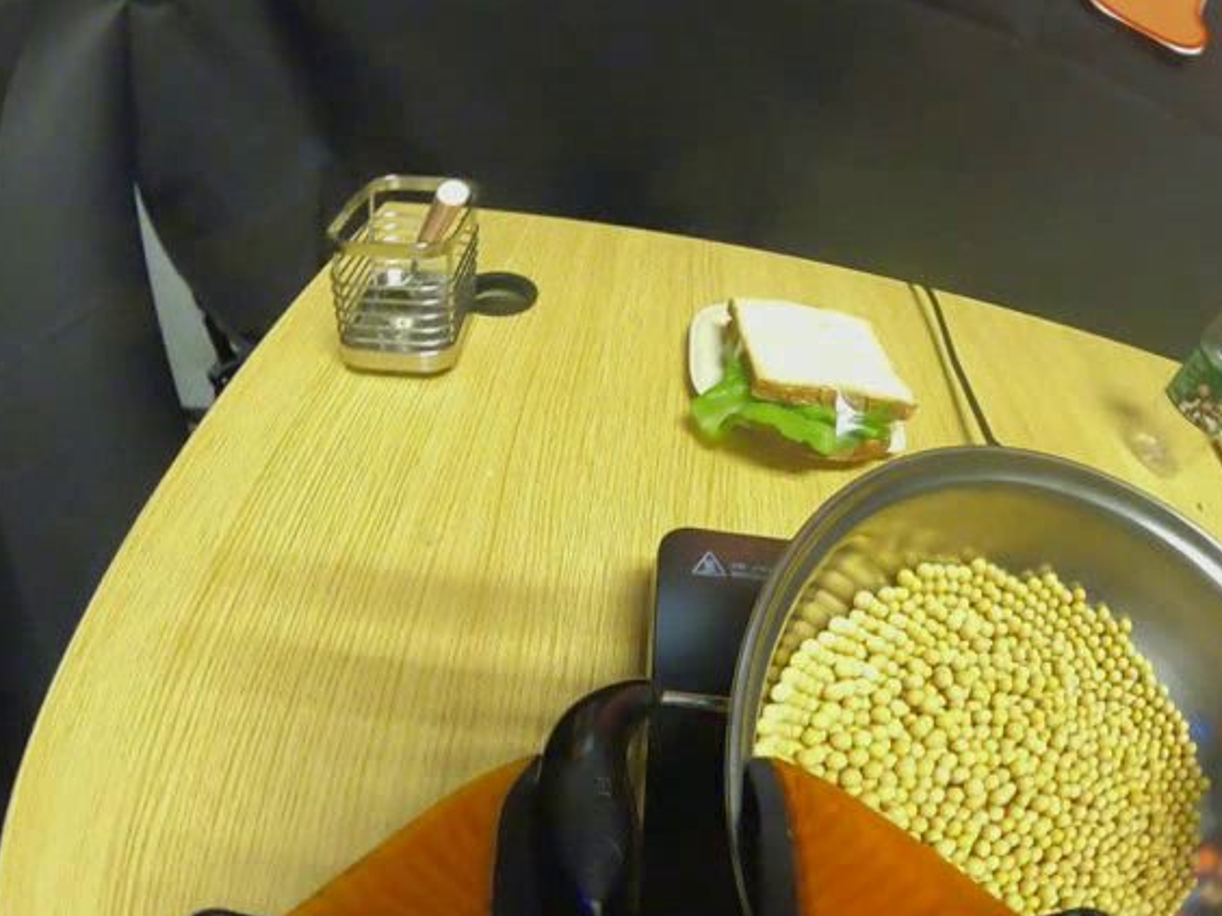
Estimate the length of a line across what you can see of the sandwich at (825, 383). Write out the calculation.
Real span ≈ 14.5 cm
Endpoints: (692, 360), (914, 399)
Span in the image = √((914 − 692)² + (399 − 360)²) = 225 px
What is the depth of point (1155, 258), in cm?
59.2
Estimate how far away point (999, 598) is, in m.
0.236
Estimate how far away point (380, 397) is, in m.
0.384
